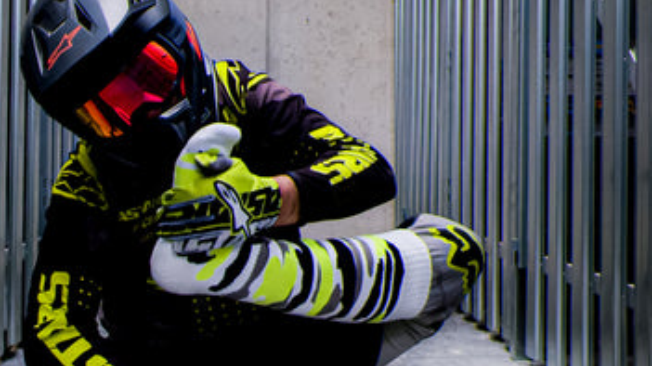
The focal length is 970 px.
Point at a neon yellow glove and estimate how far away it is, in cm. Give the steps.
Position in the image: (216, 196)
Edge pixels: (201, 251), (233, 125)
Size in the image = √((233 - 201)² + (251 - 125)²) = 130 px
Real size ≈ 14.7 cm
Depth = focal length × real size / size in the image = 970 × 14.7 / 130 = 109.7 cm
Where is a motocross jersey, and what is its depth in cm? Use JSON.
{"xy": [195, 333], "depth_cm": 133.9}
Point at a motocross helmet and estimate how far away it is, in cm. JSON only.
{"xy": [117, 62], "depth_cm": 111.6}
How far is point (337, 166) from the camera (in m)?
1.266
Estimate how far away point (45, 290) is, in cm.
125.7
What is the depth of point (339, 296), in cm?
120.9
